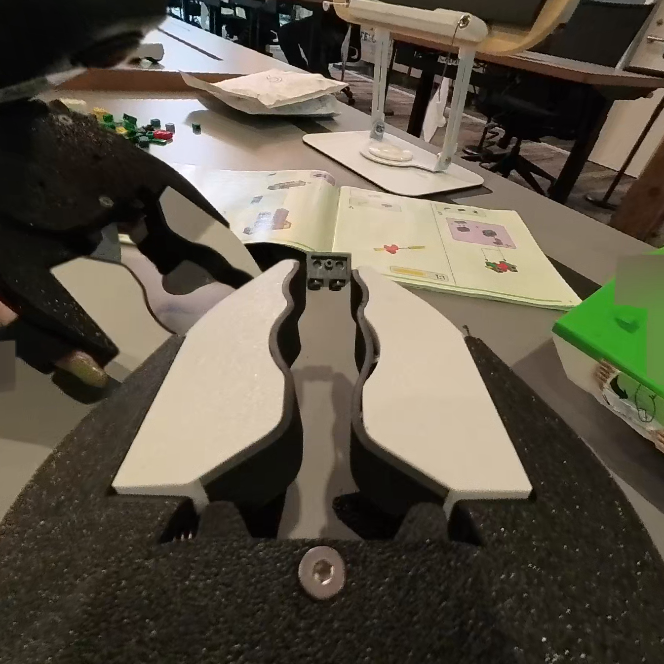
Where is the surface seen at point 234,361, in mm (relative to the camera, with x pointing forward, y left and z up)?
(87, 21, -6)

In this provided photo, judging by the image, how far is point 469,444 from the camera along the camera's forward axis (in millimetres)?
72

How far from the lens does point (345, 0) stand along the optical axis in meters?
0.470

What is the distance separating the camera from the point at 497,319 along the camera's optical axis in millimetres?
290

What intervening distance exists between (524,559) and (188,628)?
44 millimetres

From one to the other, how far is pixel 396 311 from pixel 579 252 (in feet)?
1.240

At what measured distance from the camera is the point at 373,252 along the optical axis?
1.089 feet

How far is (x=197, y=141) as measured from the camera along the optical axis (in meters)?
0.491

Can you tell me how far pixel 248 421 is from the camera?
0.075 meters

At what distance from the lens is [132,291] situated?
167 millimetres

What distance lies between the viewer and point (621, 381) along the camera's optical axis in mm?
183

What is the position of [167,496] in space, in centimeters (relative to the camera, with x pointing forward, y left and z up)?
(6.4, 2.6, -2.5)

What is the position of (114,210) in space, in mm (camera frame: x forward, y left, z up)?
(174, 99, 56)

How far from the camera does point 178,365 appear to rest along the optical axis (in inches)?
3.37

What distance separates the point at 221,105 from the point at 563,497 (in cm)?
74.1

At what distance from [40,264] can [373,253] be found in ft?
0.781
